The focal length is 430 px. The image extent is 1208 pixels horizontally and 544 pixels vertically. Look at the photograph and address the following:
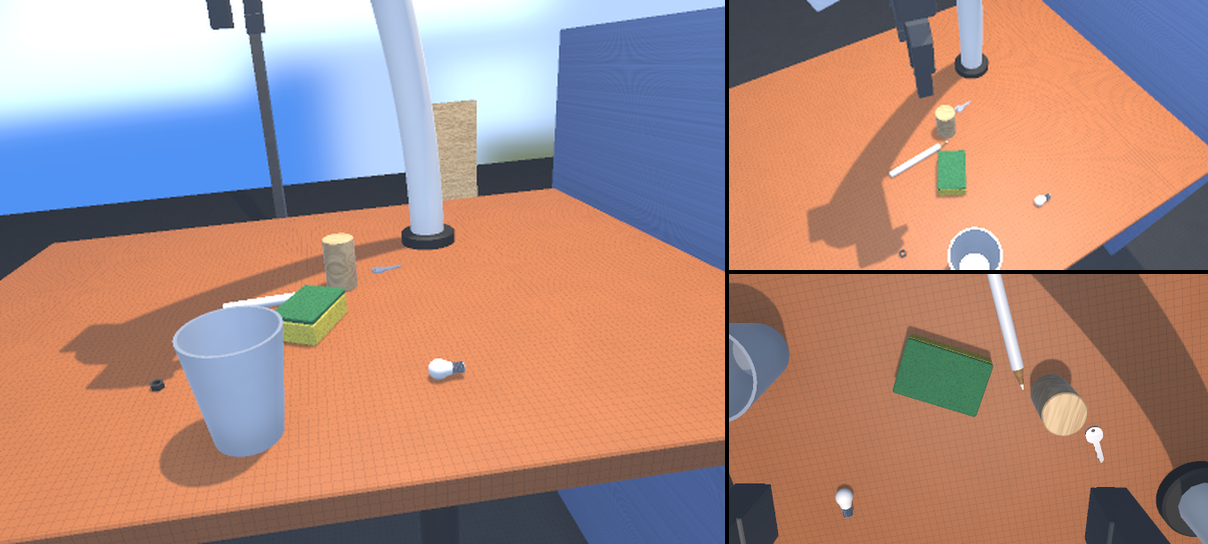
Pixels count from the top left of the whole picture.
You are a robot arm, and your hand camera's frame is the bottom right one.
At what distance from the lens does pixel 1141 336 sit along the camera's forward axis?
45.0cm

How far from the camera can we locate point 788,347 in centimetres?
45.0

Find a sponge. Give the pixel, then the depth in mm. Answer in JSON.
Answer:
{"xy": [942, 374], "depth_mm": 427}

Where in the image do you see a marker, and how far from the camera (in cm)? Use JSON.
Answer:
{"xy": [1003, 312], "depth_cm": 42.7}

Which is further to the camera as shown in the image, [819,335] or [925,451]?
[925,451]

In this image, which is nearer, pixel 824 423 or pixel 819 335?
pixel 819 335

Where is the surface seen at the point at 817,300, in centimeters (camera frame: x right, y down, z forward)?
(-15.5, -11.2, 43.6)

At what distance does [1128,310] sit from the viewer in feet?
1.45

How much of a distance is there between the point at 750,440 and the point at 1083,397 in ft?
1.24

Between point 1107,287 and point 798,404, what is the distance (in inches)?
13.81

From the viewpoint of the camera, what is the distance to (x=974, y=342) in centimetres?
45.1

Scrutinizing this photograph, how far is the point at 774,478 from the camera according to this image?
50.0cm

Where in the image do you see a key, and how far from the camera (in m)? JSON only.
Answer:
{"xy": [1095, 440], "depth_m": 0.483}

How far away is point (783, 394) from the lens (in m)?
0.47

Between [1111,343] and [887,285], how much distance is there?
0.24 metres

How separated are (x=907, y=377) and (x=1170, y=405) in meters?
0.29

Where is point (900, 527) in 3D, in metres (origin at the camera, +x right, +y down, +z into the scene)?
(-0.083, 0.146, 0.522)

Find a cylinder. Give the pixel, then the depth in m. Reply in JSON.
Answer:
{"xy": [1058, 405], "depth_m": 0.397}

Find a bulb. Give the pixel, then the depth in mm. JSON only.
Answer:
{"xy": [845, 502], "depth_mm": 488}

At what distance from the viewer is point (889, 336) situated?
448 mm

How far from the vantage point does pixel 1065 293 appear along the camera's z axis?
0.43 m
